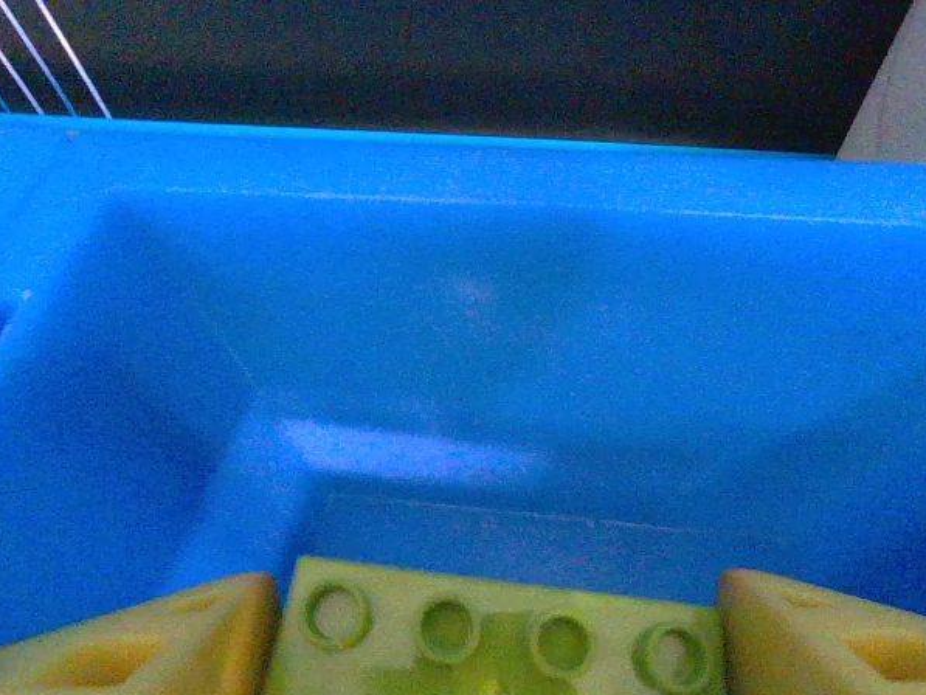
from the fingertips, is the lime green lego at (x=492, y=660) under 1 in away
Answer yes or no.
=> Yes
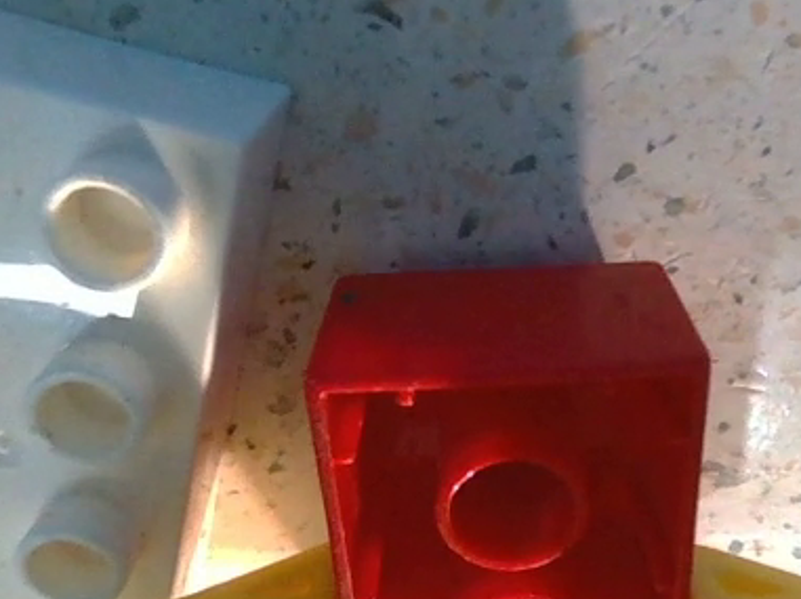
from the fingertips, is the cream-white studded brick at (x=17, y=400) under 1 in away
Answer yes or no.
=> No
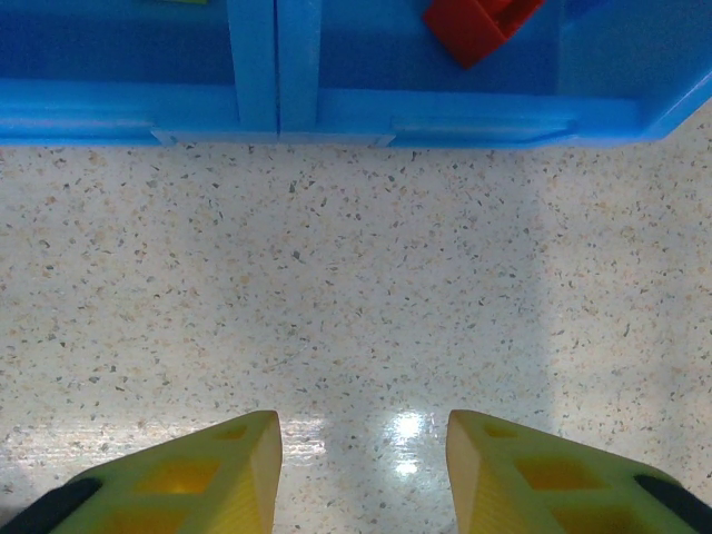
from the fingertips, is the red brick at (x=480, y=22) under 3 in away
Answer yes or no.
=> No
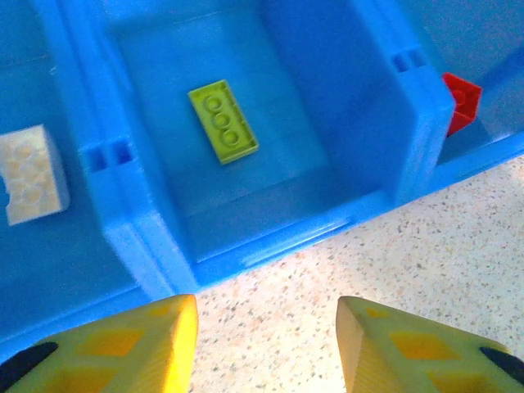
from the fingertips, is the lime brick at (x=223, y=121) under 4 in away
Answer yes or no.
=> No
